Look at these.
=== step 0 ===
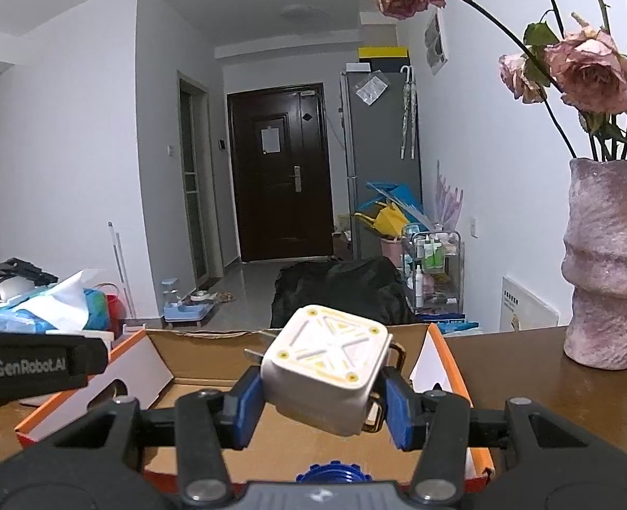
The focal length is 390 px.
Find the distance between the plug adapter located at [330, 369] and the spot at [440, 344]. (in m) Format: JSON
{"result_m": 0.23}

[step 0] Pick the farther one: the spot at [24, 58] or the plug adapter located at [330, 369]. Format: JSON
{"result": "spot at [24, 58]"}

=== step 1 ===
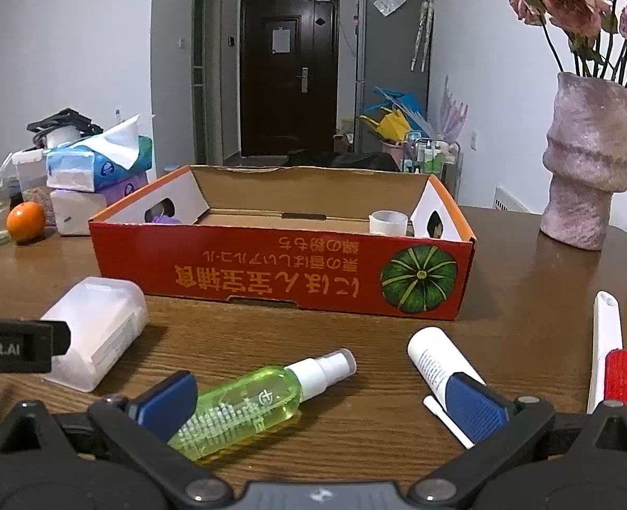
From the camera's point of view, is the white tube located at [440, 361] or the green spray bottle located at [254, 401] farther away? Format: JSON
{"result": "white tube"}

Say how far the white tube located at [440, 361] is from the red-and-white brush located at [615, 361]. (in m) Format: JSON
{"result_m": 0.13}

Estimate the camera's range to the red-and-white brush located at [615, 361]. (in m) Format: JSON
{"result_m": 0.20}

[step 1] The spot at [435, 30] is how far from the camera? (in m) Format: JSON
{"result_m": 2.40}

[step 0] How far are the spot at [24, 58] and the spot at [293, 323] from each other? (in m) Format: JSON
{"result_m": 3.73}

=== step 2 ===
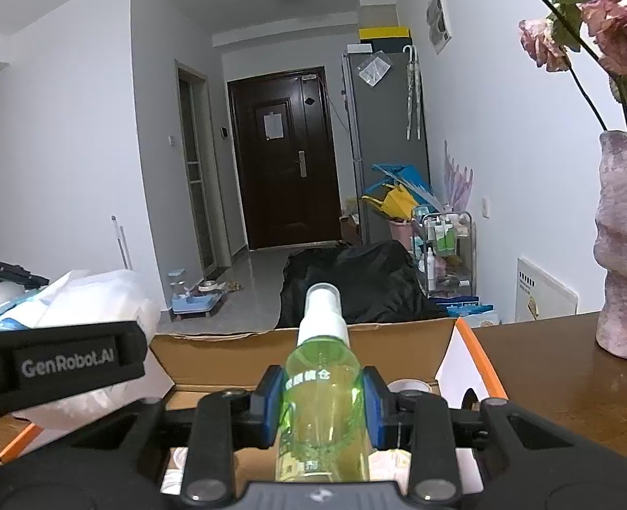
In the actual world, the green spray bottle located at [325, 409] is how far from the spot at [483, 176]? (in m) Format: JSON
{"result_m": 1.72}

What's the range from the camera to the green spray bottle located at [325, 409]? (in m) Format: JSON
{"result_m": 0.11}

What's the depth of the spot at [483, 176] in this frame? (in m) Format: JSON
{"result_m": 1.60}

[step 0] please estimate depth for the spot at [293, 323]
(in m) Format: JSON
{"result_m": 0.15}

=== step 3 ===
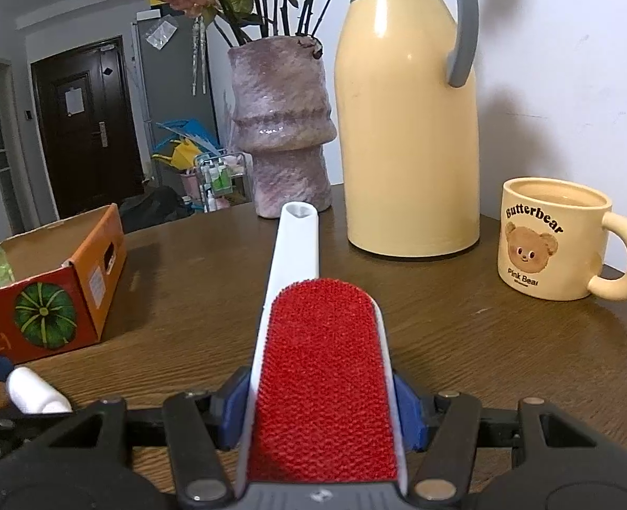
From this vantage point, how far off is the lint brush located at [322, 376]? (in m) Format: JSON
{"result_m": 0.12}

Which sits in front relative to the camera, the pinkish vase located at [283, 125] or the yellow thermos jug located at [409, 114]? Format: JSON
{"result": "yellow thermos jug"}

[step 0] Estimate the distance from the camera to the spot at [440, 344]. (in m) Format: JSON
{"result_m": 0.33}

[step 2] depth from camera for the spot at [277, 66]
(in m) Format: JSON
{"result_m": 4.22}

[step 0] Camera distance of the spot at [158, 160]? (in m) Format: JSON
{"result_m": 2.82}

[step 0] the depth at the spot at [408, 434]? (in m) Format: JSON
{"result_m": 0.09}

